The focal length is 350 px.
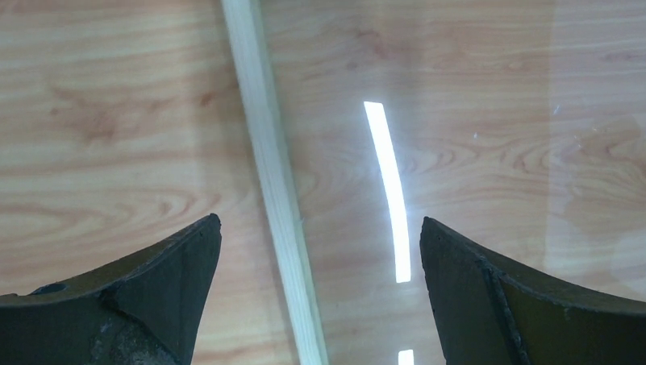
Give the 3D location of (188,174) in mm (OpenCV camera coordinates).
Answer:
(-90, -5, 232)

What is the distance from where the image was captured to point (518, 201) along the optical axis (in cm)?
26.6

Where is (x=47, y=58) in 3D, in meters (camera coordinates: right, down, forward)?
(-0.165, -0.075, 0.207)

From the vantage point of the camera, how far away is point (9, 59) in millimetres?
205

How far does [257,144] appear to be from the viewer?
22.6cm

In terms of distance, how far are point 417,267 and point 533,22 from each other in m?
0.192

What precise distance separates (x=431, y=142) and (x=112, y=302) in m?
0.219

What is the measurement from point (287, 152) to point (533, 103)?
0.180 metres

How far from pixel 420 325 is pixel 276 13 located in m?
0.253

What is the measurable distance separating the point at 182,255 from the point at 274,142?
130 mm

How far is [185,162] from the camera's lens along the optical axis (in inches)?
9.05

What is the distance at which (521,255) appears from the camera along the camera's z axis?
10.87 inches

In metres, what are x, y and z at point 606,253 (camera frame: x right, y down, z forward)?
(0.235, 0.059, 0.286)

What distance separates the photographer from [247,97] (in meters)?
0.217

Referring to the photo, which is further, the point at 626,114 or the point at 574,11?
the point at 626,114

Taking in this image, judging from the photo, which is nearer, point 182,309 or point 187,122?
point 182,309

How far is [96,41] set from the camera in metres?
0.208

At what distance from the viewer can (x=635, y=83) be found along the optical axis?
255 mm

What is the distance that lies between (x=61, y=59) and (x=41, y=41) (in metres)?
0.014

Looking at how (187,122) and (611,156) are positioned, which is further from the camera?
(611,156)

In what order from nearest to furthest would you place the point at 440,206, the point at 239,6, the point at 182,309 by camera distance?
the point at 182,309
the point at 239,6
the point at 440,206

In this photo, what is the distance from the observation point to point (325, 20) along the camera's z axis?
221mm

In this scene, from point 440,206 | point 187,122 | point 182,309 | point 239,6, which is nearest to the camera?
point 182,309
